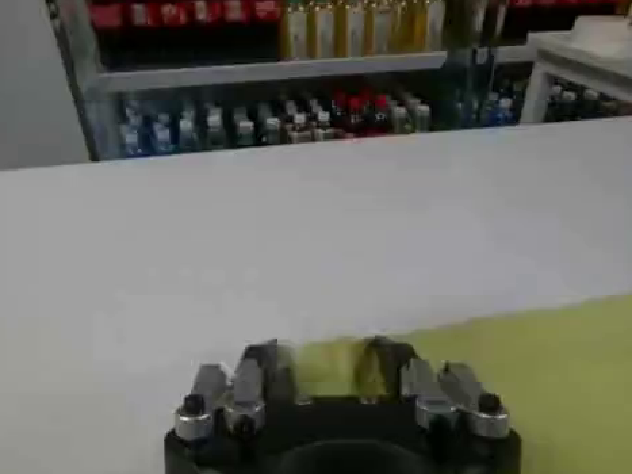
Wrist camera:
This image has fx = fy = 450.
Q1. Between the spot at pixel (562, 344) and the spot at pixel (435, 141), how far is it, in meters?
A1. 0.295 meters.

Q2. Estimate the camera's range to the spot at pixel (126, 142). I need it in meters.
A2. 1.133 meters.

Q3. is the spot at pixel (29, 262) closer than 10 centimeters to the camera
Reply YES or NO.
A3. NO.

